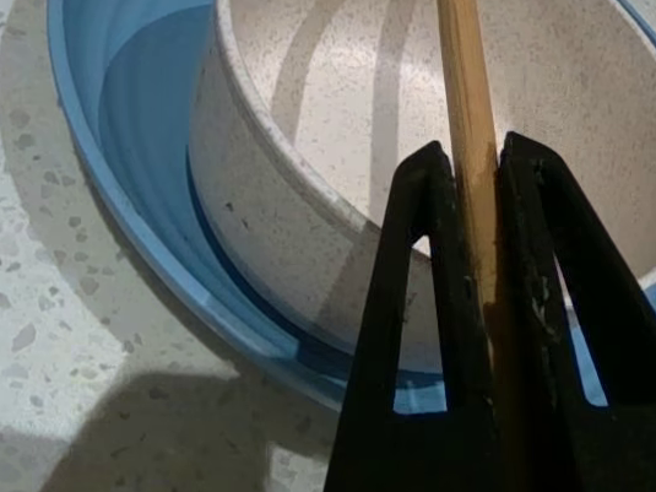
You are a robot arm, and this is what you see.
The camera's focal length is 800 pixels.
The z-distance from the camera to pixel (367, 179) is 8.1 inches.
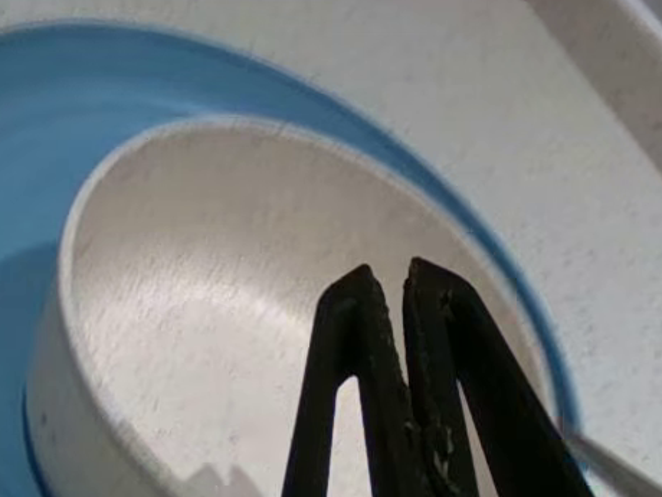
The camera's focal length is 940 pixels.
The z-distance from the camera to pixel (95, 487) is 6.5 inches.
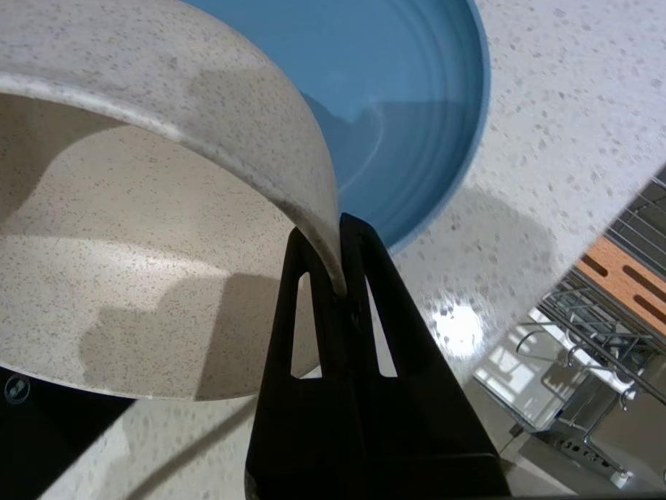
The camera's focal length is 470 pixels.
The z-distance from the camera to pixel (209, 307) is 7.0 inches.
